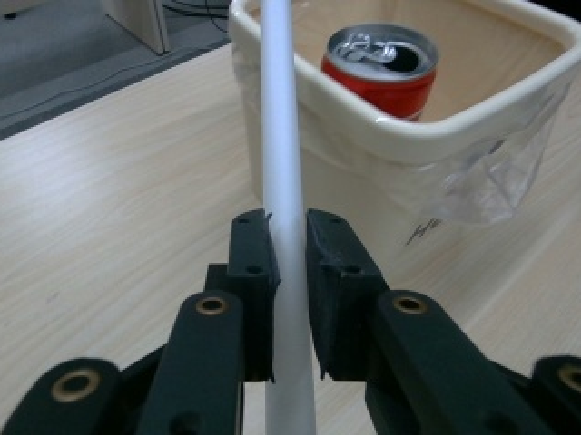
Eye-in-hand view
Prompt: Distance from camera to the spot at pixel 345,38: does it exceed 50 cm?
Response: no

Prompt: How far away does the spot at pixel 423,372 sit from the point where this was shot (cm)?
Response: The camera is 5.6 cm from the spot at pixel 423,372.

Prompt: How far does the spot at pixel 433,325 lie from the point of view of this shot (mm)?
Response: I'd say 67 mm.

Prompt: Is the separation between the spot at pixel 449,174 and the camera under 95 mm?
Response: no

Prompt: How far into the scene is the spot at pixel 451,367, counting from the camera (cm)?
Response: Close to 5.8 cm.

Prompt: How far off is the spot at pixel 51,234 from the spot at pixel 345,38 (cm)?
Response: It comes to 26.2 cm.

